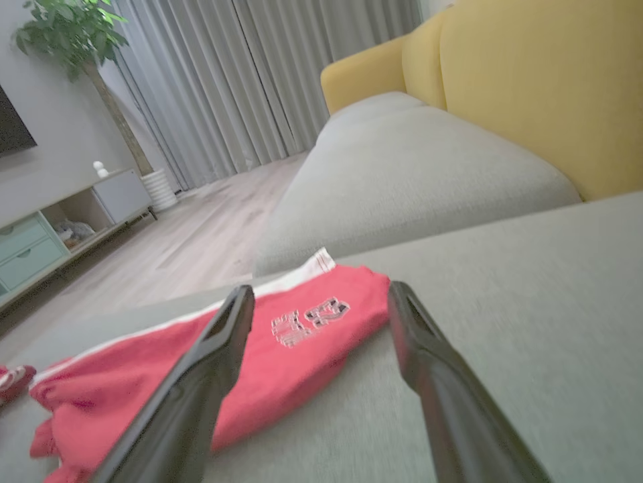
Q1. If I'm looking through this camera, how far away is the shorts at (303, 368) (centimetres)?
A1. 20.2cm

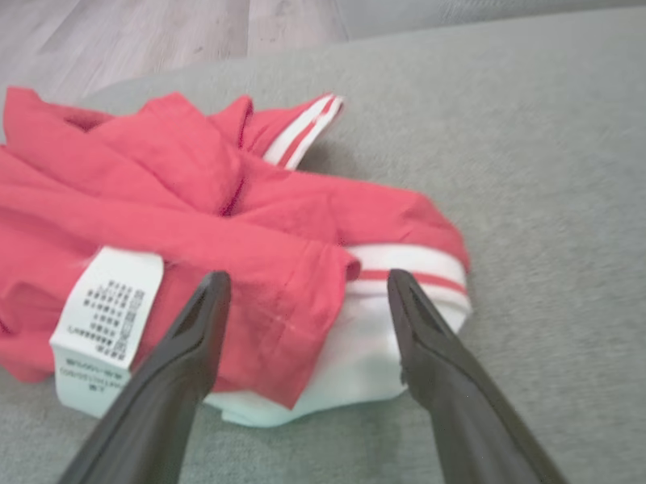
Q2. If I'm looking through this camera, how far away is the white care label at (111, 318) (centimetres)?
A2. 11.0cm

